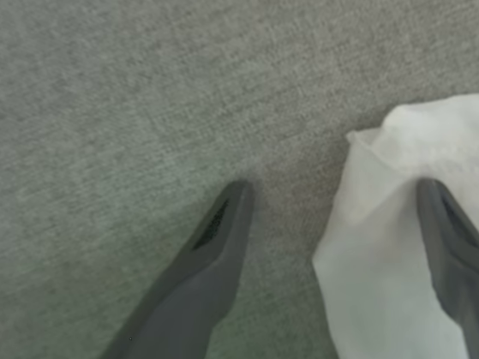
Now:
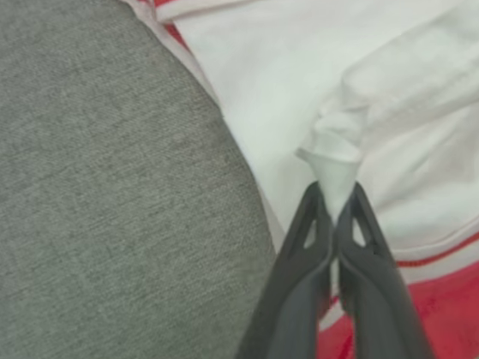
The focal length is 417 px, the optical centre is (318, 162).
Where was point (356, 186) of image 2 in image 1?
moved
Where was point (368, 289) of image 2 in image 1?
on the gripper
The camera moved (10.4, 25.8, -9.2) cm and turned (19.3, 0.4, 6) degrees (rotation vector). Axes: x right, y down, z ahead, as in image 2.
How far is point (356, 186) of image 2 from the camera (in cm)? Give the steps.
In image 1: it moved, so can't triangulate
Depth ≈ 9.7 cm
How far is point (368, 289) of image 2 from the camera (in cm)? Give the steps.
In image 1: it moves with the camera, so can't triangulate
Depth ≈ 7.4 cm
